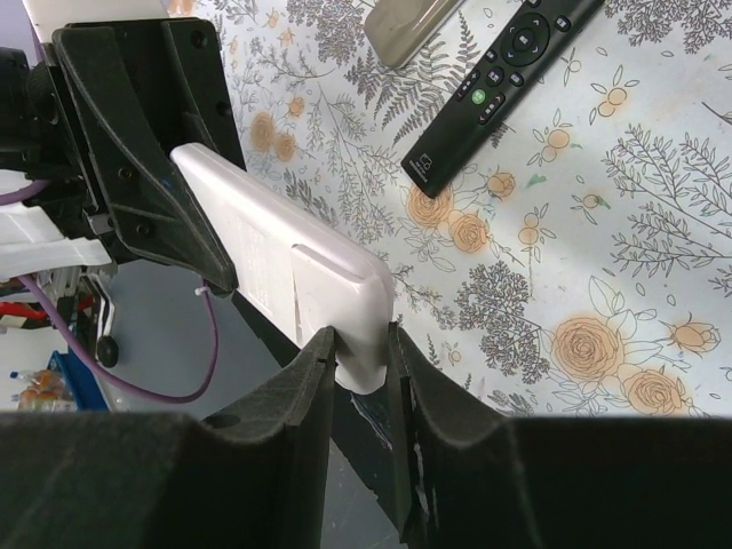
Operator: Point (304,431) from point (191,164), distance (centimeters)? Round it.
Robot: 15 centimeters
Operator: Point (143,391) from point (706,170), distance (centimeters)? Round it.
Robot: 42 centimeters
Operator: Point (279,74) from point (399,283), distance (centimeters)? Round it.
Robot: 24 centimeters
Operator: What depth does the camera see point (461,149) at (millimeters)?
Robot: 300 millimeters
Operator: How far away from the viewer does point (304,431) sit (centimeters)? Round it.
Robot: 8 centimeters
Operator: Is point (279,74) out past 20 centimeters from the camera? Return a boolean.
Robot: true
